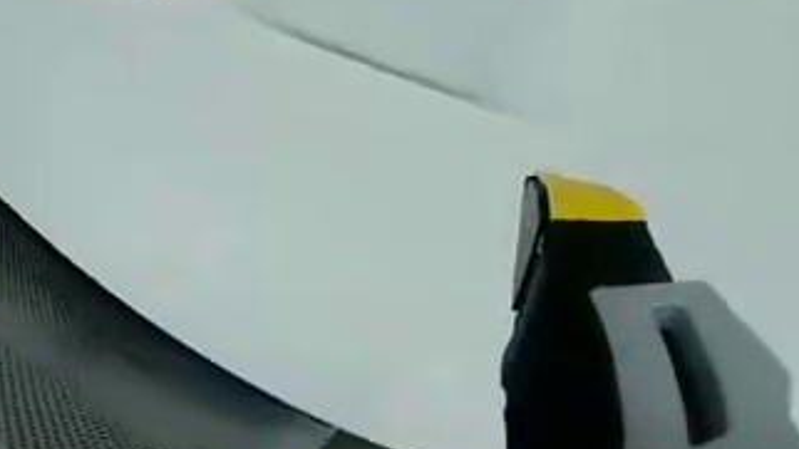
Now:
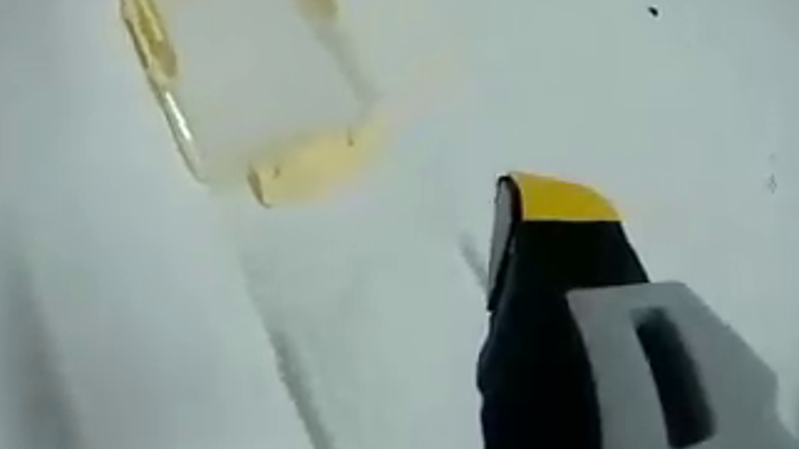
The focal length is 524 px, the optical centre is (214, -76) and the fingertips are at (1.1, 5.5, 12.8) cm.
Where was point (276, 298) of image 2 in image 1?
[277, 16]
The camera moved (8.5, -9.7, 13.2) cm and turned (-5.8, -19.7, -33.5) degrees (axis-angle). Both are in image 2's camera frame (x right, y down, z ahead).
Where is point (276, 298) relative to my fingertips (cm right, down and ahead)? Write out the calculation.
Same point in image 1: (277, 16)
Lens distortion: too large to triangulate
Depth by eye ≈ 18.5 cm
Right of the camera ≈ 2.7 cm
Down from the camera ≈ 16.3 cm
From the fingertips = (right, down, depth) - fingertips = (2.7, 16.3, 18.5) - (1.1, 5.5, 12.8) = (1.6, 10.8, 5.7) cm
Would closing now pinch that exact spot? no
